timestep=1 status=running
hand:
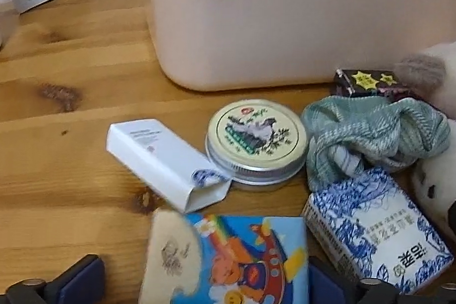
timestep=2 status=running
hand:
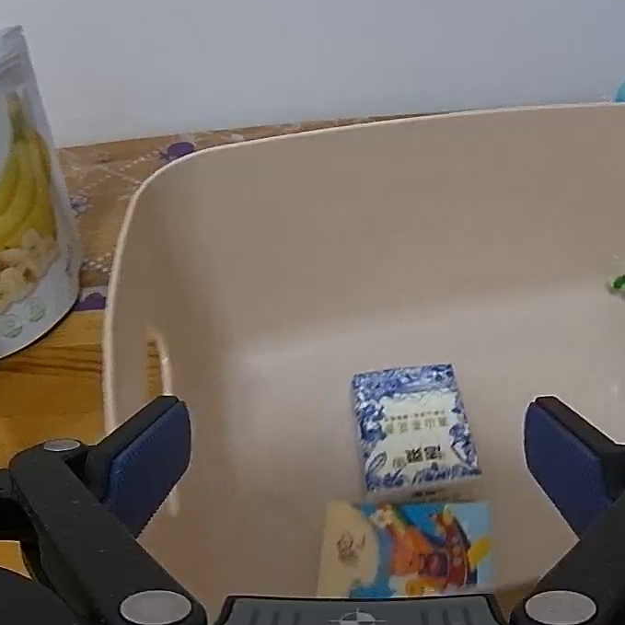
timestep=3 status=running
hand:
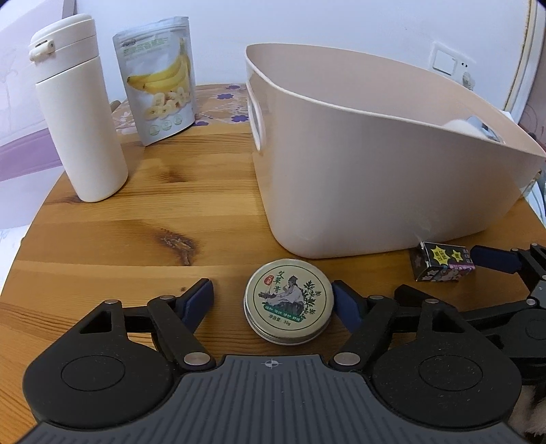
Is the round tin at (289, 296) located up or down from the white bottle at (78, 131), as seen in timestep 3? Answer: down
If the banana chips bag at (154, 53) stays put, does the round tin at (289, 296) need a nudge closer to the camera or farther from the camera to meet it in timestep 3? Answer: farther
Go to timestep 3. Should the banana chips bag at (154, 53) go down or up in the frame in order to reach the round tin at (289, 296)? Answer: down
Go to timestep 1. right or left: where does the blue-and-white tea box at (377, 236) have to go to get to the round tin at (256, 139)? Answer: left
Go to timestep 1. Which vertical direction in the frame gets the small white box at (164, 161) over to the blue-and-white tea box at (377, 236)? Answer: down
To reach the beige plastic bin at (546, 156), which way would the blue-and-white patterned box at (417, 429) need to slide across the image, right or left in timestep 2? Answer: right
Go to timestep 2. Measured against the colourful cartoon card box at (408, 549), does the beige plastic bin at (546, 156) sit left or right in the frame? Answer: right
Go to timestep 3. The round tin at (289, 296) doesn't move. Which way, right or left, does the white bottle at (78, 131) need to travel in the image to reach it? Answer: right
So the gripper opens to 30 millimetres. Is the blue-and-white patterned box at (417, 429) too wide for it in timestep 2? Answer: yes
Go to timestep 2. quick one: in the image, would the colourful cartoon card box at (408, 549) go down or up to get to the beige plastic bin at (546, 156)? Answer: up
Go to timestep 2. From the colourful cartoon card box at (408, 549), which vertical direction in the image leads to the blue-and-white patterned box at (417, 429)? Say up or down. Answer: up
